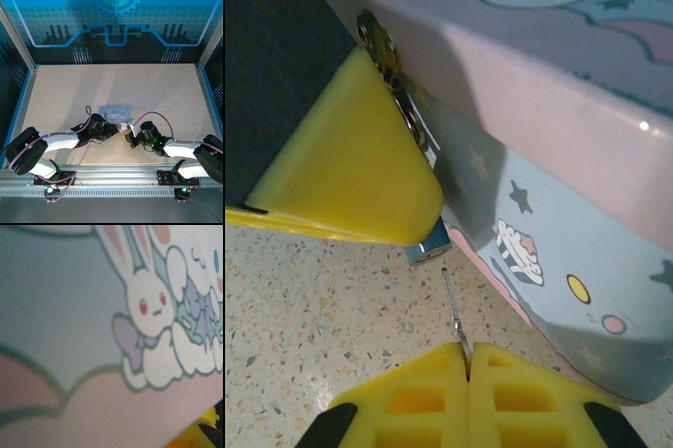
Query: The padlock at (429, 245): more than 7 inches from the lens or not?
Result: no
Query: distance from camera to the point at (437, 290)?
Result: From the lens, the point at (437, 290) is about 6 inches away.
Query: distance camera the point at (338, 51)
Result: The distance from the camera to the point at (338, 51) is 3 inches.
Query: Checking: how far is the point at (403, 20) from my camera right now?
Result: Measured from the camera, the point at (403, 20) is 3 inches away.
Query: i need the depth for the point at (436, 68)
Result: The distance between the camera and the point at (436, 68) comes out to 3 inches.
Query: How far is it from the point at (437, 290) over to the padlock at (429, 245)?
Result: distance from the point at (437, 290) to the padlock at (429, 245) is roughly 3 inches
